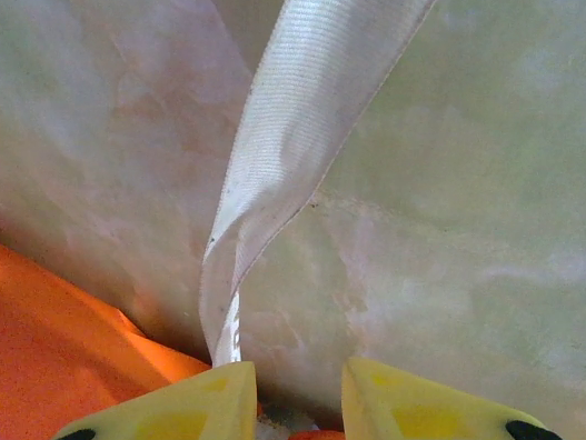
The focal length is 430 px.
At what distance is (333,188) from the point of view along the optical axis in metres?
0.101

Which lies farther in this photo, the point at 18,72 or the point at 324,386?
the point at 324,386

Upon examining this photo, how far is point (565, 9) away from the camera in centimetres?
6.3

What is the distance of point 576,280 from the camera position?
9.3 cm

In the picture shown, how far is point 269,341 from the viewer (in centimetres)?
16.1

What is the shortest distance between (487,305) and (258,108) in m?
0.074

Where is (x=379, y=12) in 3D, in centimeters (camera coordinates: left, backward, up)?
(-1.4, -7.0, 3.4)

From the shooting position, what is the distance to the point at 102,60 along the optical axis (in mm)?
102

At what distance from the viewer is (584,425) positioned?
124 mm

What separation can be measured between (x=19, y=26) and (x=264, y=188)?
7.5 centimetres

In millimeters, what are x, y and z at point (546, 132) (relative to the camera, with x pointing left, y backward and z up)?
(-44, -75, 15)

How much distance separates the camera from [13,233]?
0.605ft

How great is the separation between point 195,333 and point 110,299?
1.67 inches

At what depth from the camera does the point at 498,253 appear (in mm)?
96

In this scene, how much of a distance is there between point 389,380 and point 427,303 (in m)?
0.043

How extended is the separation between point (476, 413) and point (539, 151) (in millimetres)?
47

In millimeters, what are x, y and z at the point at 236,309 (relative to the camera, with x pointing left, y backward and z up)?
(20, -153, -31)

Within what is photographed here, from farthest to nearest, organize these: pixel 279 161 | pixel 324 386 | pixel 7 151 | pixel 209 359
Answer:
pixel 209 359
pixel 324 386
pixel 7 151
pixel 279 161

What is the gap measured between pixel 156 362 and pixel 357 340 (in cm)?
8.4

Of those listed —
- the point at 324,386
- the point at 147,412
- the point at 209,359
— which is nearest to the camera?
the point at 147,412

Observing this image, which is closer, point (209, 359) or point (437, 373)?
point (437, 373)

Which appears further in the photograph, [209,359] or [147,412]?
[209,359]

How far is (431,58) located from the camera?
7.4cm
